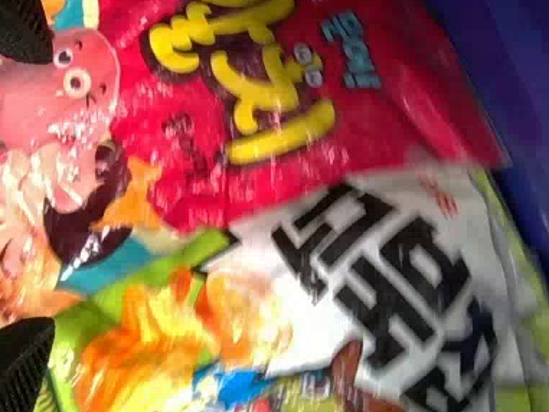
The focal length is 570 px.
Prompt: What's the distance to the red snack bag at (222,62) from the camera position? Use centimeters. Digits only.
Response: 20.5

Prompt: How far from the camera would you say the spot at (84,26) is? Use centimeters. Digits only.
Response: 21.1

Prompt: what's the real distance the spot at (228,258) to the spot at (298,323)
Use centimeters. Digits only.
Response: 3.7

Prompt: What distance separates the spot at (371,270) from the camera? Use centimeters. Digits only.
Response: 21.7

Prompt: How much distance separates the camera from the spot at (443,163)? Use centimeters. Digits only.
Response: 22.3

Prompt: how far away is the spot at (395,147) from the camera in this shot
Use centimeters. Digits only.
Response: 21.6

